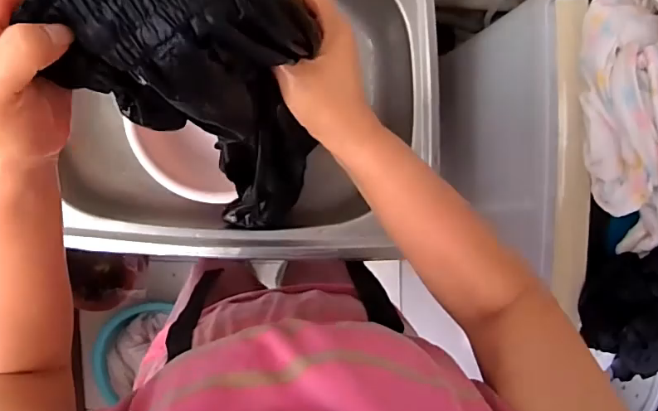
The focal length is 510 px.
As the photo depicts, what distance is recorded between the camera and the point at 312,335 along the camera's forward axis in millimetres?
348

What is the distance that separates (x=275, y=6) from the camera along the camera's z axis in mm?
235

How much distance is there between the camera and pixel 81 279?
1183 millimetres

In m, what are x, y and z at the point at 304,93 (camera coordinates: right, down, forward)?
(-0.016, -0.073, 0.331)

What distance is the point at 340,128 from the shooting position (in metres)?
0.345

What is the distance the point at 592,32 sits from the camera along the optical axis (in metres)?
0.515

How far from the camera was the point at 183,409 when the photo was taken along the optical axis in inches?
11.75

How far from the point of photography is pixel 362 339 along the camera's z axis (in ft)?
1.157

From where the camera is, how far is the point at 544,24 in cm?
59.7

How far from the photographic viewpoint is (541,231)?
0.612m

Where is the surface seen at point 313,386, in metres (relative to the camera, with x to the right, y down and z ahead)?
(-0.005, 0.114, 0.308)
